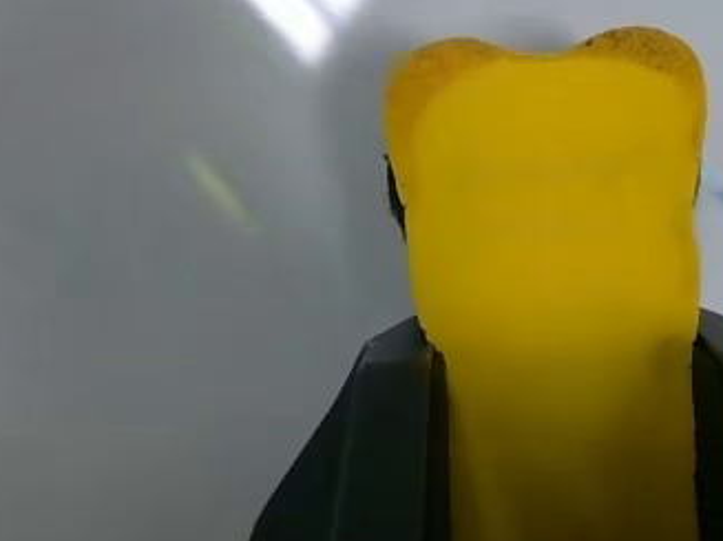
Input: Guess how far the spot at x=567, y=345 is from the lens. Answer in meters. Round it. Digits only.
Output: 0.08
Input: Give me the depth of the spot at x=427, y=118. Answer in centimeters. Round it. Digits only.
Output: 9
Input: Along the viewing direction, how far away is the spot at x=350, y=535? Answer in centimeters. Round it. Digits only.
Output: 7
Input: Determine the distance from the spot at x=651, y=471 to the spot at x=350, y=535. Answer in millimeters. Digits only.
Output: 33
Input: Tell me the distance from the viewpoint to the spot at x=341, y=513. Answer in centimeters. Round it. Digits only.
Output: 7
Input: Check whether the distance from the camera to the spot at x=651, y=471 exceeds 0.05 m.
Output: Yes
